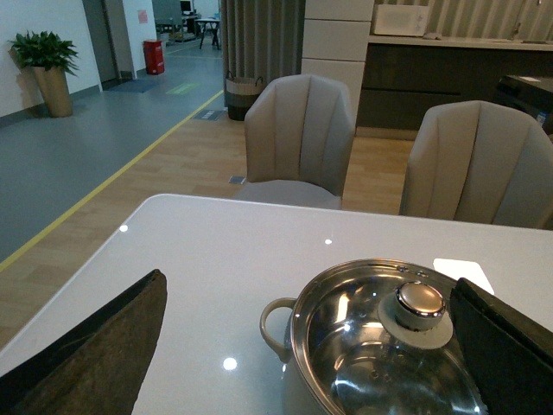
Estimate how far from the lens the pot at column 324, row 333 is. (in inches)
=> Roughly 16.3 in.
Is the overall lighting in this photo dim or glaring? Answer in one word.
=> Dim
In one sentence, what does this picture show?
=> It shows a robot gripper's view of a lidded metal pot on a white table, with chairs and an indoor room behind it.
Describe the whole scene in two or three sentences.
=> A shiny metal pot with a lid sits on a glossy white table, with dark gripper fingers at the lower edges of the view. Two upholstered chairs stand on the far side of the table. Behind them are a kitchen-style counter with a white microwave, a potted plant, and a grey floor area marked off by a yellow line.
